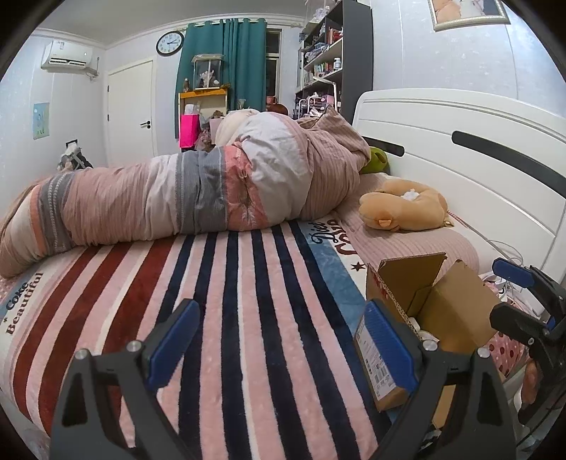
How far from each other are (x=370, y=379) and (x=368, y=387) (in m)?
0.019

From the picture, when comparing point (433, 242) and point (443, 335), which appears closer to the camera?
point (443, 335)

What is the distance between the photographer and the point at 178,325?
0.288 feet

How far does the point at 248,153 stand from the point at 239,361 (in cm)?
52.4

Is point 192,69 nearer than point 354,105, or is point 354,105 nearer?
point 354,105

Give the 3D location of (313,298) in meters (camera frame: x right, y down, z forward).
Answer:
(0.065, 0.124, 0.439)

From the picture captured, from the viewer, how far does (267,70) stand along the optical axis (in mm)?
2298

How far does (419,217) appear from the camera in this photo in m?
0.510

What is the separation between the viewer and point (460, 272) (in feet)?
0.863

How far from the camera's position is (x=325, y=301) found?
43.4 cm

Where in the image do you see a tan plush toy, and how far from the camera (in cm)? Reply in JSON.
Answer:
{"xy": [407, 205], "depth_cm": 51.8}

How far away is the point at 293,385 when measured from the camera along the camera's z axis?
0.890ft

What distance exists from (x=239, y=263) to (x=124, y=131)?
3238 millimetres

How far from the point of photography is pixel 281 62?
2.228 m

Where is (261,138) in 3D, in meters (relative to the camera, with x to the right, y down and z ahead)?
(-0.060, -0.288, 0.573)

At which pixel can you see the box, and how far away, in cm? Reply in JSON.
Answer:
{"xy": [439, 304], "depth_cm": 28.2}

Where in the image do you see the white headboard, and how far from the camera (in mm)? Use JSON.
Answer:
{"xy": [460, 170], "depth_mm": 565}

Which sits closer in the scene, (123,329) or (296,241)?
(123,329)

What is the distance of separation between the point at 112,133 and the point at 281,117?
126.72 inches

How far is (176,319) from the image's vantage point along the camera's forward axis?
9.0cm

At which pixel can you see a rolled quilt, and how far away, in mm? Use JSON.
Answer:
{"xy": [198, 195], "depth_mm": 570}
